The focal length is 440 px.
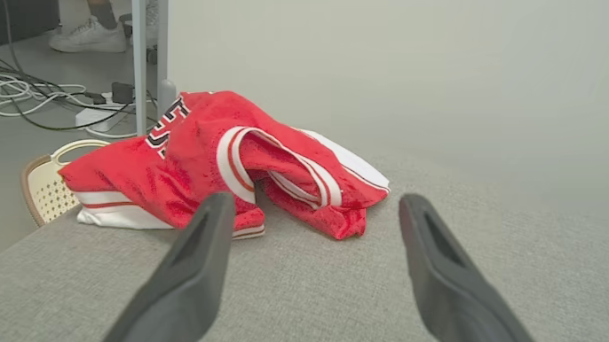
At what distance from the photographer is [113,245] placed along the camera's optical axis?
321mm

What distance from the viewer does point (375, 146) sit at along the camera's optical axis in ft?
1.78

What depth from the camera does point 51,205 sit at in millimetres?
844

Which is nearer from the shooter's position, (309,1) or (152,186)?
(152,186)

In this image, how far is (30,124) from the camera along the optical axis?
1.30 metres

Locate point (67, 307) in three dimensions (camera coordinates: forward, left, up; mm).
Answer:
(270, 145, -85)

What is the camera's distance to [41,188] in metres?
0.82

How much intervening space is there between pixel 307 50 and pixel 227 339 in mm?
685

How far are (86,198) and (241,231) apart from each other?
0.12 metres

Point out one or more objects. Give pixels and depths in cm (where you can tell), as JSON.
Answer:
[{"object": "garment", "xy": [208, 163], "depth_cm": 30.1}, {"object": "basket", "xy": [52, 185]}]

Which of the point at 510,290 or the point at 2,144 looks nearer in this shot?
the point at 510,290

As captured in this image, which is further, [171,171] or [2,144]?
[2,144]

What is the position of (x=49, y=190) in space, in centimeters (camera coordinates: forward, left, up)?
(84.4, 48.5, -3.7)

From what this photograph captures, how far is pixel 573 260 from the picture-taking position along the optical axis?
1.149ft

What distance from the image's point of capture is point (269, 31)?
870 millimetres

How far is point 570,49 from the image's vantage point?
0.66m

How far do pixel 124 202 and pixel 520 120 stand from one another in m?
0.66

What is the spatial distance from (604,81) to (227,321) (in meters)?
0.69
